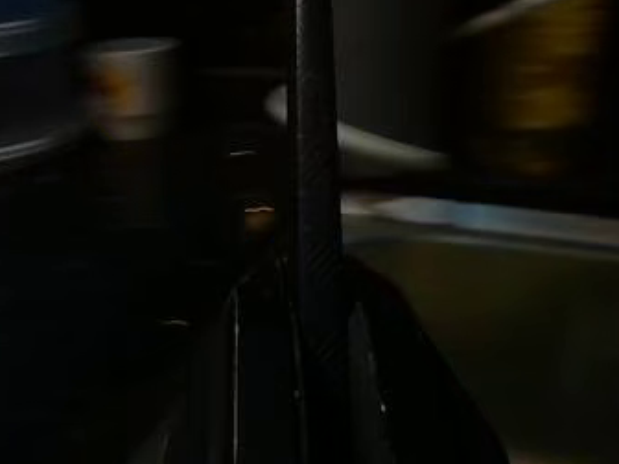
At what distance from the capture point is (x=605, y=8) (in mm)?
490

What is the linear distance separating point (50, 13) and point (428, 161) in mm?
319

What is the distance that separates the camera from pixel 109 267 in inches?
15.96

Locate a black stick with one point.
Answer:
(304, 19)

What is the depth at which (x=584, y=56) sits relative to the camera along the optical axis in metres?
0.51

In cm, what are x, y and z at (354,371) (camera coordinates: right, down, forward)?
(0.5, 1.4, 8.0)

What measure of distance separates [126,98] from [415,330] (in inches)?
22.06

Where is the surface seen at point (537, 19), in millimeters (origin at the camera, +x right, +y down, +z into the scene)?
(151, -142, 503)

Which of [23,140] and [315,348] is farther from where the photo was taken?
[23,140]

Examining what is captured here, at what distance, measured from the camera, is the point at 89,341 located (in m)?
0.34

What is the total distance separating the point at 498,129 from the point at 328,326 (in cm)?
48.6

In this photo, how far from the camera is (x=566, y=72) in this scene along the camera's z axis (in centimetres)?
51.3

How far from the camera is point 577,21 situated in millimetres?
494

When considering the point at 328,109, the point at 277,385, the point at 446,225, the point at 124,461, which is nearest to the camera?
the point at 277,385

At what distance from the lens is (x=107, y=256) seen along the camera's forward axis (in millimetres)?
418

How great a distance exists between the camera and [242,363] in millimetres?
77

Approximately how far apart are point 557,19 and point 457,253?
16.8 cm

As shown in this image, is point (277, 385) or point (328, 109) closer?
point (277, 385)
